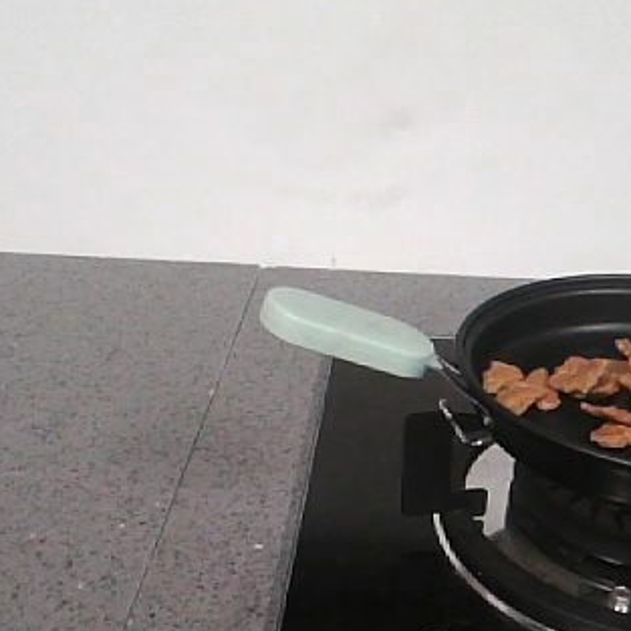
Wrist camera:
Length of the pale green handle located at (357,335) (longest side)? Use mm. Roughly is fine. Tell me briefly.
It measures roughly 66 mm.
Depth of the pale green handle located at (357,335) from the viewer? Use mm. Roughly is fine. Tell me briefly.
The depth is 348 mm.
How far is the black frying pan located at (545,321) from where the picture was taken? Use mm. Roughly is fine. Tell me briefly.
About 452 mm from the camera.
